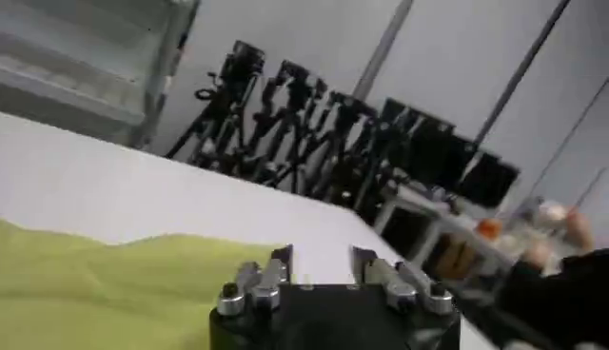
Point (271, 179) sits 1.4 meters from the camera.
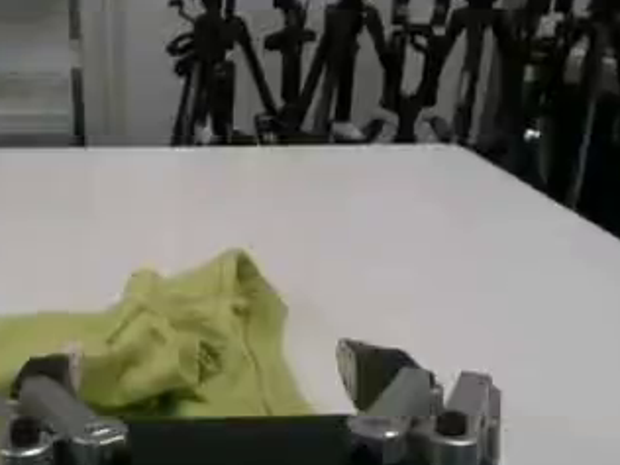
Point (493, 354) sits 0.4 meters from the camera.
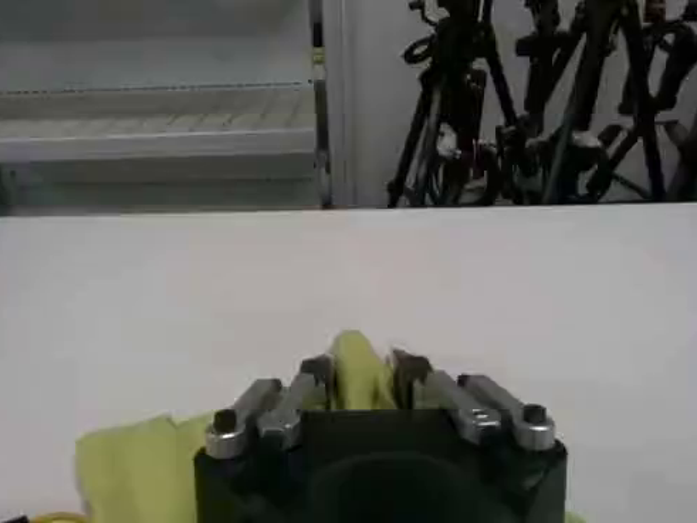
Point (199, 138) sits 0.8 meters from the camera.
